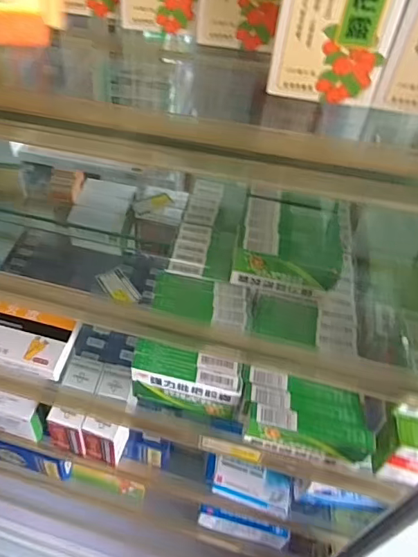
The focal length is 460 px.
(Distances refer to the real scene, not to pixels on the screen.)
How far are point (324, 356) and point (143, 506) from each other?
0.694 metres

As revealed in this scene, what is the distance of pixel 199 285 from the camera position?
24.20 inches

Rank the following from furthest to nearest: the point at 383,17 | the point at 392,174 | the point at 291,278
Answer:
the point at 392,174 → the point at 291,278 → the point at 383,17

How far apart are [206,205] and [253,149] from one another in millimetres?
303

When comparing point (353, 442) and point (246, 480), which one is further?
point (246, 480)

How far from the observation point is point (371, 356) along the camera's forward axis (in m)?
0.600

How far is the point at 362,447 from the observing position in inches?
20.85

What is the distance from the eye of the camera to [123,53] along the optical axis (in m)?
1.489

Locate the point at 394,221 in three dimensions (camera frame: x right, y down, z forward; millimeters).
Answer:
(280, -94, 743)

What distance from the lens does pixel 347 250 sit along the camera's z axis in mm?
685

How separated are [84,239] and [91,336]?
0.213 m

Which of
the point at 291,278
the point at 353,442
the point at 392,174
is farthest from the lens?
the point at 392,174

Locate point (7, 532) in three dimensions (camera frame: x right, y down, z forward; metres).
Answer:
(-0.496, 0.608, 1.188)

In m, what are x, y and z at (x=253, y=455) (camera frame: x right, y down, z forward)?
(0.047, 0.198, 0.582)

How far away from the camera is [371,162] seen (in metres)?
0.858

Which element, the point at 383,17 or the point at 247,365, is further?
the point at 247,365

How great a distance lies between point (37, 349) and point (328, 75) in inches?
18.75

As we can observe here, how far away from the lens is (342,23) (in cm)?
26.1

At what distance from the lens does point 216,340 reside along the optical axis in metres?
0.576

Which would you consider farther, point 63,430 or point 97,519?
point 97,519

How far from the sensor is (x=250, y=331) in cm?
58.9

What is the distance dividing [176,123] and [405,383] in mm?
725

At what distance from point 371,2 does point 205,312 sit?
40.7cm
